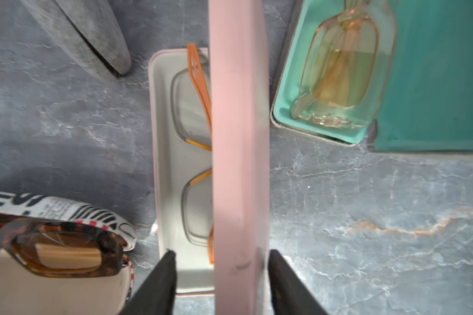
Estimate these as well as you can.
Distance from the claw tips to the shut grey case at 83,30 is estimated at 0.126 meters.
